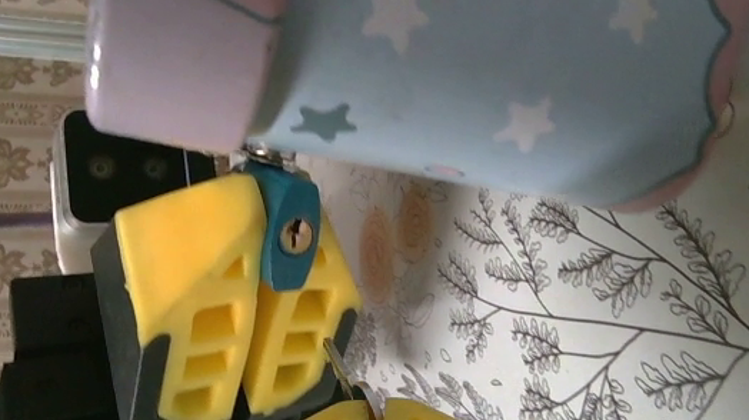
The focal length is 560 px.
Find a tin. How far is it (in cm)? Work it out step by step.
Location: (521, 3)
Endpoints: (87, 42), (742, 42)
Apparent size = 742 − 87 = 655 px
Physical size ≈ 7.8 cm
Distance = focal length × physical size ÷ apparent size = 560 × 7.8 ÷ 655 = 6.7 cm
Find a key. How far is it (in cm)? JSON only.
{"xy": [335, 363], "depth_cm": 14.4}
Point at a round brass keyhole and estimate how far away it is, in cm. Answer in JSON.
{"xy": [292, 237], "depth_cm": 12.1}
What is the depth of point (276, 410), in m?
0.15
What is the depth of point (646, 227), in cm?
10.6
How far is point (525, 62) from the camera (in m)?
0.07
